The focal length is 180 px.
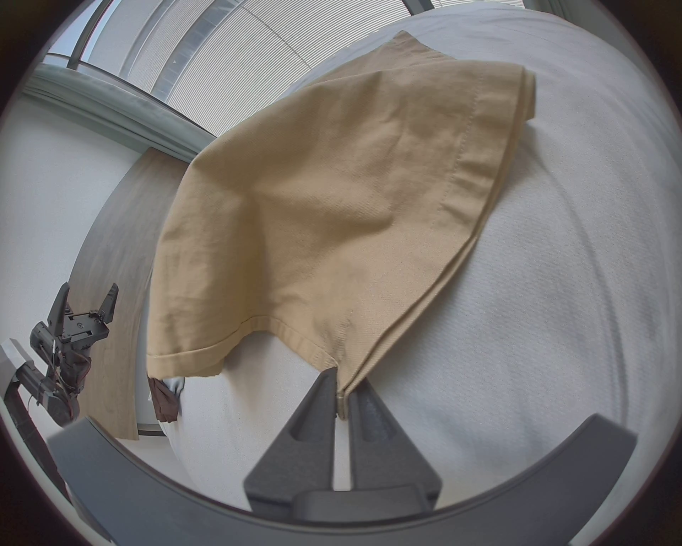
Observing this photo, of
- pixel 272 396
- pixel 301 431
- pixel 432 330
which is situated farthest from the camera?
pixel 272 396

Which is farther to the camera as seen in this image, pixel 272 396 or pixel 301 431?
pixel 272 396

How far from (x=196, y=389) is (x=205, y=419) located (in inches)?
2.28

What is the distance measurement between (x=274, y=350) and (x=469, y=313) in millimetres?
127

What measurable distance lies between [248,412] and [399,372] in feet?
0.470

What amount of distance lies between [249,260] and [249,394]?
11.7 cm

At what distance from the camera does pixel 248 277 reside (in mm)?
123

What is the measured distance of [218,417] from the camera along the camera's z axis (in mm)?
153

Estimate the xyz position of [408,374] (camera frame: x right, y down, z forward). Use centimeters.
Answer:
(3.0, 4.4, 7.3)

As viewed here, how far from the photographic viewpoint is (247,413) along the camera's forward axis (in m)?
0.128

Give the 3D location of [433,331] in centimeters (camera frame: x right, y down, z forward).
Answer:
(4.1, 2.5, 7.5)

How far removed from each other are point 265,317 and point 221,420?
15.0 centimetres

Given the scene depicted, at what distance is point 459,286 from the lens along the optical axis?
0.240ft

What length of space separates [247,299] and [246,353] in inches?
2.39

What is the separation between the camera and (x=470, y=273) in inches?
2.79

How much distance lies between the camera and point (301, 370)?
10.7 centimetres

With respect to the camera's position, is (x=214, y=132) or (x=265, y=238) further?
(x=214, y=132)

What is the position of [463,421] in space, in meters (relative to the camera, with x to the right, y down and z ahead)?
(0.049, 0.059, 0.052)

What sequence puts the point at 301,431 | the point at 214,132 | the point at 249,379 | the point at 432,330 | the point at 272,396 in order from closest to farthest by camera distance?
the point at 301,431
the point at 432,330
the point at 272,396
the point at 249,379
the point at 214,132

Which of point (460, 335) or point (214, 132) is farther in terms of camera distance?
point (214, 132)

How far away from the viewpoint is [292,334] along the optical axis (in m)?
0.121

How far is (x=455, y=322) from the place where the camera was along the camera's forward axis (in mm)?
69

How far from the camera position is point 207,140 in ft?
2.622
